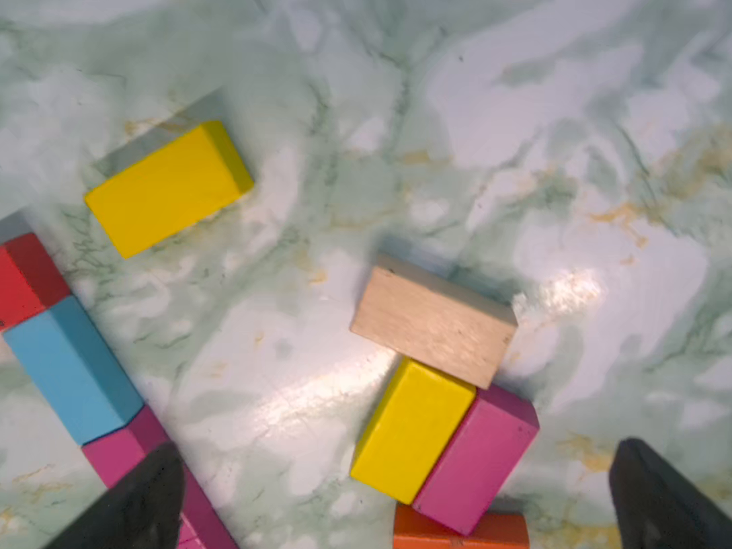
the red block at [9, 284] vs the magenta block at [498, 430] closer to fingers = magenta block
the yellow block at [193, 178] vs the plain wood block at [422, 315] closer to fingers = plain wood block
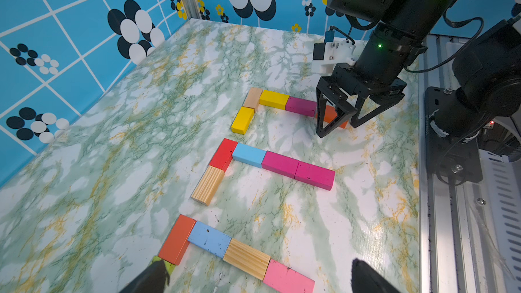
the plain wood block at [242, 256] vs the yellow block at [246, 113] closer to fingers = plain wood block
